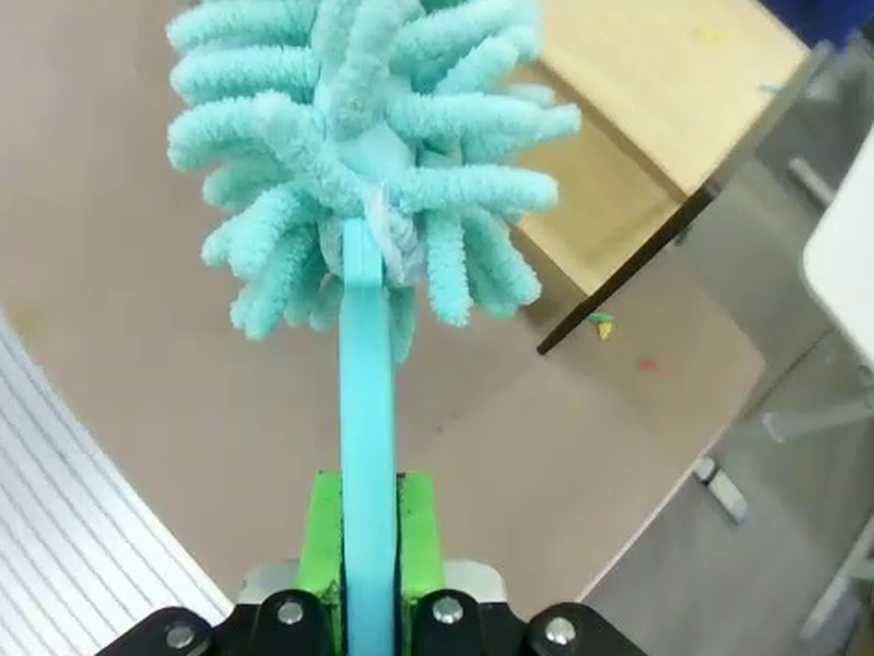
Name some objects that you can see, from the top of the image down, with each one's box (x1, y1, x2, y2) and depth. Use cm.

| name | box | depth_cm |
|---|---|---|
| light wooden shelf | [518, 117, 680, 296] | 51.8 |
| white power strip | [693, 456, 748, 524] | 142.0 |

